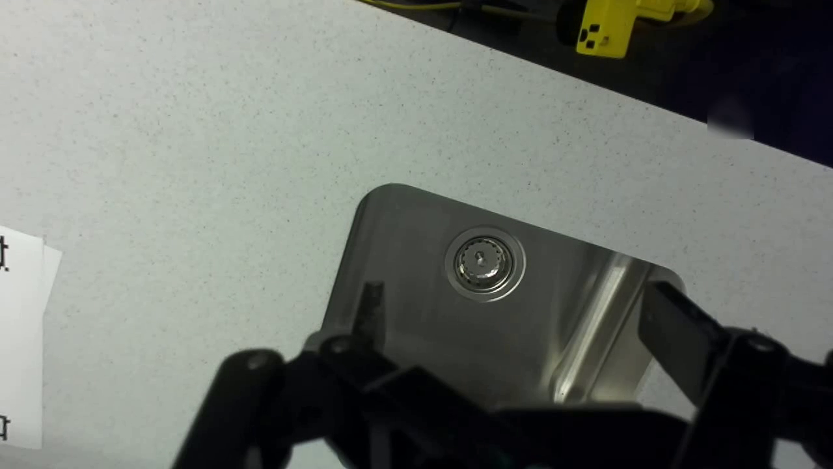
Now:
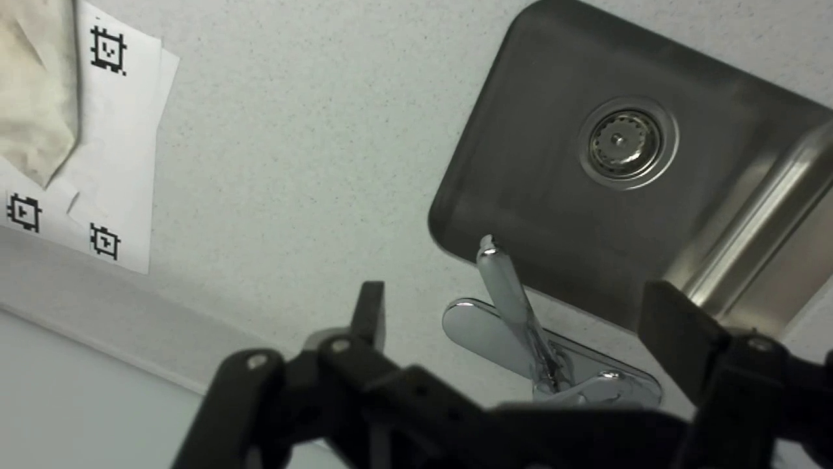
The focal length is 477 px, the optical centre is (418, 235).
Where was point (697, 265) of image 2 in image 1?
[561, 355]
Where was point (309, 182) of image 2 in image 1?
[198, 346]
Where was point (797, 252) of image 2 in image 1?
[628, 343]
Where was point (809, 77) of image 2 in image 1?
[591, 230]
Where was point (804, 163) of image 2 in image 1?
[622, 267]
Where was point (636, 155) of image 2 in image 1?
[496, 270]
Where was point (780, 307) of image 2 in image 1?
[620, 395]
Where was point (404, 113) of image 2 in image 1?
[278, 281]
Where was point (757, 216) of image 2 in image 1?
[597, 313]
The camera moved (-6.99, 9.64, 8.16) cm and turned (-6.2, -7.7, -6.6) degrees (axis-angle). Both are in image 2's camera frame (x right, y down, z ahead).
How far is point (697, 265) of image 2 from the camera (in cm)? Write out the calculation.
Match in image 1: (561, 355)
Lens distortion: small
Without the rotation = (561, 355) rotated by (6.2, 7.7, 6.6) degrees = (617, 326)
Disparity in x = 617 - 697 = -80 px
Pixels from centre = 617 - 418 = 199 px
Depth = (focal length · move right - pixels from centre · move ahead) / disparity = (477 · (-6.99) - 199 · 8.16) / (-80) = (-3334.23 - 1623.84) / (-80) = -4958.07 / (-80) = 62.0 cm
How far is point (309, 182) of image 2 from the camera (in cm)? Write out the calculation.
Match in image 1: (198, 346)
Lens distortion: small
Without the rotation = (198, 346) rotated by (6.2, 7.7, 6.6) degrees = (267, 268)
Disparity in y = 268 - 182 = 86 px
Pixels from centre = 268 - 235 = 33 px
Depth = (focal length · move down - pixels from centre · move ahead) / disparity = (477 · 9.64 - 33 · 8.16) / 86 = (4598.28 - 269.28) / 86 = 4329 / 86 = 50.3 cm
